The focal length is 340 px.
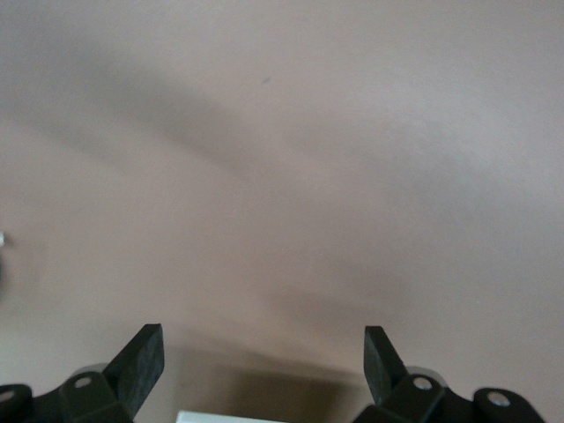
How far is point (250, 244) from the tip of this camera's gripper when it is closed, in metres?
0.188

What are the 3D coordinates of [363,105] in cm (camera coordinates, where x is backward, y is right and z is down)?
(-28.7, 6.6, -9.3)

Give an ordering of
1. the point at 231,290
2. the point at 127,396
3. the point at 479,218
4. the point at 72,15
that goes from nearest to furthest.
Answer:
the point at 127,396 → the point at 72,15 → the point at 479,218 → the point at 231,290

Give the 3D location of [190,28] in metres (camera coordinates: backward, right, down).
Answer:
(-0.262, -0.073, -0.144)

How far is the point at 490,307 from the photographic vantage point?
1.265ft

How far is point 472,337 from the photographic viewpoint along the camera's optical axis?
40.6cm

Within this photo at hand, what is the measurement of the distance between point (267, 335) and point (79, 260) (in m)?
0.222

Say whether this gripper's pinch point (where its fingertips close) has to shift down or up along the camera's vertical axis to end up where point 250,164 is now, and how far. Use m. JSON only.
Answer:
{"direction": "up", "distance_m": 0.108}

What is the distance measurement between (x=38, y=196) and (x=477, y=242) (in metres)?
0.435

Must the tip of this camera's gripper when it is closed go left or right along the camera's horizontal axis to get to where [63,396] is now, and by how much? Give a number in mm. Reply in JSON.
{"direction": "left", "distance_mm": 55}

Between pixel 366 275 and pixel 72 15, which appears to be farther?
pixel 366 275

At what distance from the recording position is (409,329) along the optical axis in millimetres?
400

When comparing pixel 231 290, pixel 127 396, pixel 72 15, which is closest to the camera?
pixel 127 396

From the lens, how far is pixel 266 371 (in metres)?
0.433

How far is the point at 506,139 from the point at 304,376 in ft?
1.153

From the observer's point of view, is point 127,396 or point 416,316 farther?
point 416,316

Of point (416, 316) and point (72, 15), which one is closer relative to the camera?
point (72, 15)

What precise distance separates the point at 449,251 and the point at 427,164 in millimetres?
102

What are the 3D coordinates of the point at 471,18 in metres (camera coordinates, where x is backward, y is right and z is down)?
(-0.259, 0.142, -0.150)

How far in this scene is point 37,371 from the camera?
42.8 cm

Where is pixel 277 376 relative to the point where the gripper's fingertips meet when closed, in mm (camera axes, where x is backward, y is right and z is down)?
(-273, 1, 145)

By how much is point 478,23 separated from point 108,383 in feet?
1.069

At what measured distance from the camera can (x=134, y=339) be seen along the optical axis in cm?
13.5

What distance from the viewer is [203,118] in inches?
11.50

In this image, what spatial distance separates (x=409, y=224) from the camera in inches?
13.28

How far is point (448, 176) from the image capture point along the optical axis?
0.315 metres

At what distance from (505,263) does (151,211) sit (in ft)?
1.207
